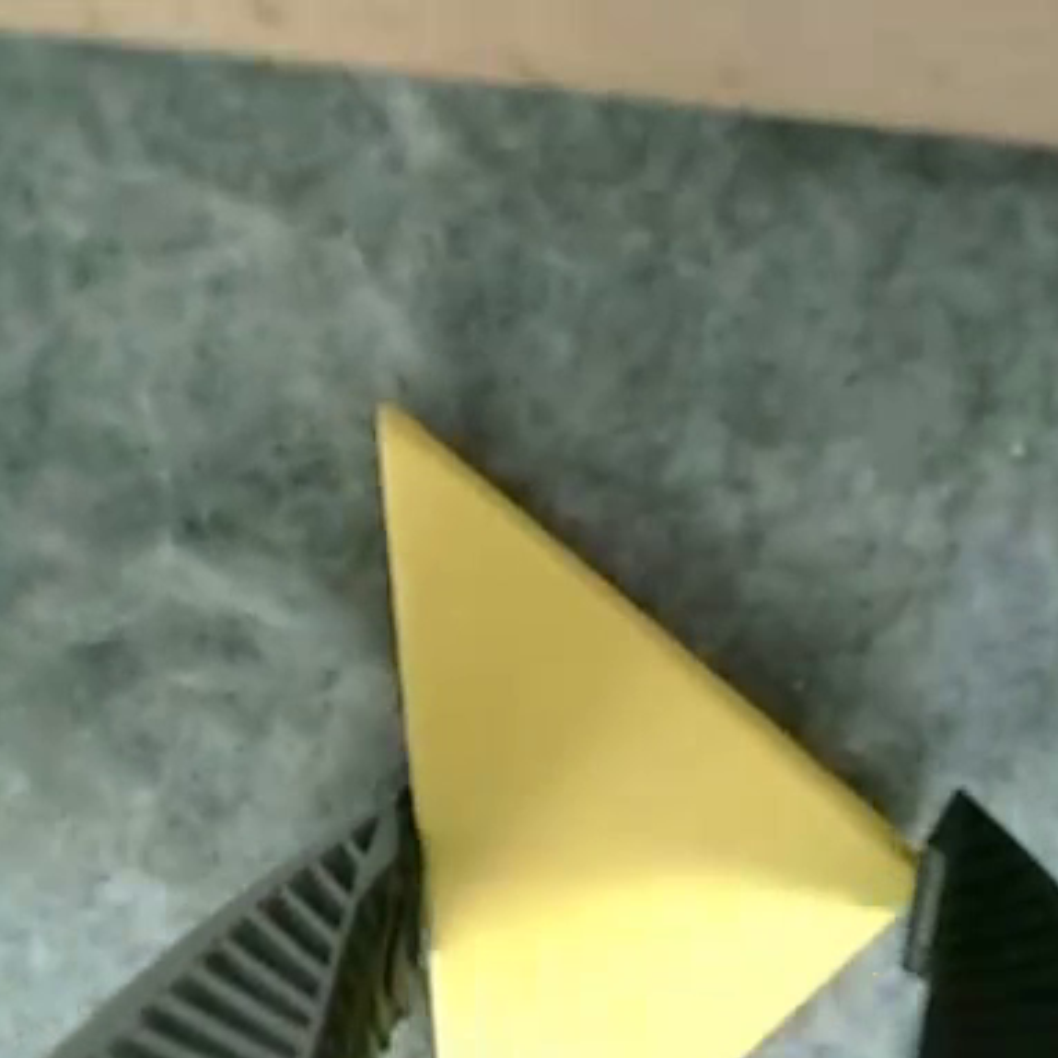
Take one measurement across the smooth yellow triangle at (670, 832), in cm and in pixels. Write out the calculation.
Real size ~ 4.0 cm
Edge pixels: (425, 855), (873, 813)
Size in the image = sqrt((873 - 425)**2 + (855 - 813)**2) = 450 px
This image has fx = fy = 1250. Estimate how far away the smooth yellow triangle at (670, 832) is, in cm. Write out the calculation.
Distance = focal length * real size / size in the image = 1250 * 4.0 / 450 = 11.1 cm
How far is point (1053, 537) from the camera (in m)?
0.111
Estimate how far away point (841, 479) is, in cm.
10.6
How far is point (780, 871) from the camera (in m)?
0.113
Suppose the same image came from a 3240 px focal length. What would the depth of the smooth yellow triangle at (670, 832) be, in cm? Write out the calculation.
Distance = focal length * real size / size in the image = 3240 * 4.0 / 450 = 28.8 cm
